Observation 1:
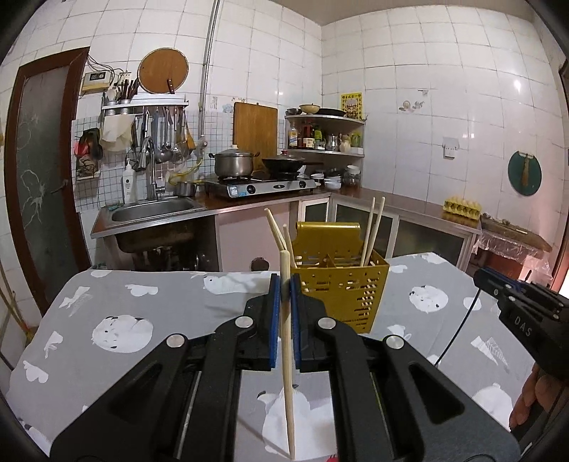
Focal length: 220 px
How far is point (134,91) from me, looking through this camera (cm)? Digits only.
94.2
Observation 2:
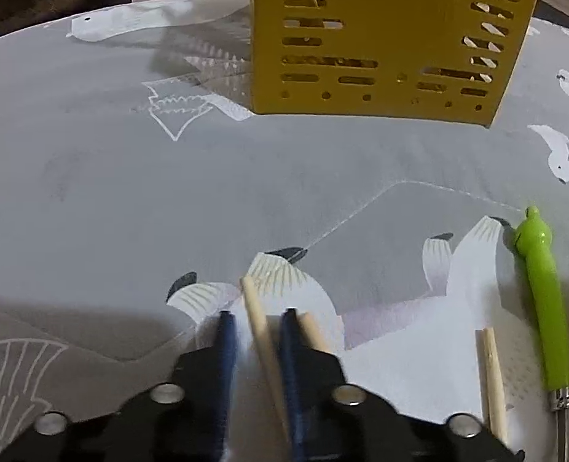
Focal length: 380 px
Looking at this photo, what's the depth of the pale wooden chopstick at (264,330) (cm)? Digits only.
12.5
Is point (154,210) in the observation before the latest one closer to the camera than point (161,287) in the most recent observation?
no
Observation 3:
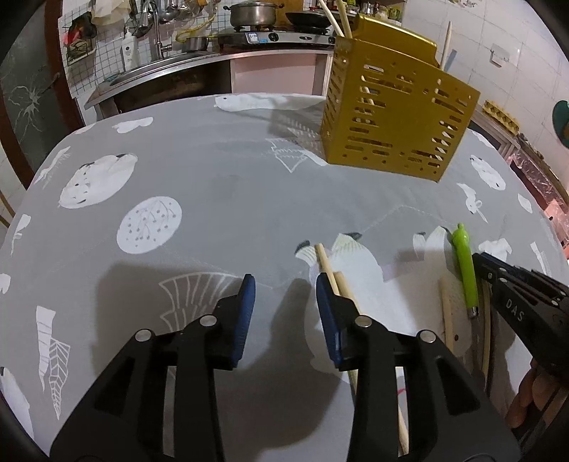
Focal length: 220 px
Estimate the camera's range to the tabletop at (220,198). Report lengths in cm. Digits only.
17.4
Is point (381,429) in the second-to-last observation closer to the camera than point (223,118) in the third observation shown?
yes
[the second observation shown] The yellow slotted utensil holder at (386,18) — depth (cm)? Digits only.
15.6
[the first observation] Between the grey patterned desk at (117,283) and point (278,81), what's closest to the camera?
grey patterned desk at (117,283)
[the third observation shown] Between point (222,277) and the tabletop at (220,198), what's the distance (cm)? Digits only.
6.9
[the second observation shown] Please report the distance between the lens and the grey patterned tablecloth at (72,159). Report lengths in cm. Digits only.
16.7
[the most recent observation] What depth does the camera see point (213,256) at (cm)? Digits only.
14.3
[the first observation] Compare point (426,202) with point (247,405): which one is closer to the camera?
point (247,405)
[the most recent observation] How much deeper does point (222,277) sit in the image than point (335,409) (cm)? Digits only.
4.7
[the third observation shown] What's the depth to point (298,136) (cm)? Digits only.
23.9
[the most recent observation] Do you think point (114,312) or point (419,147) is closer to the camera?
point (114,312)
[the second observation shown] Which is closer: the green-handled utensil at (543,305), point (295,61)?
green-handled utensil at (543,305)
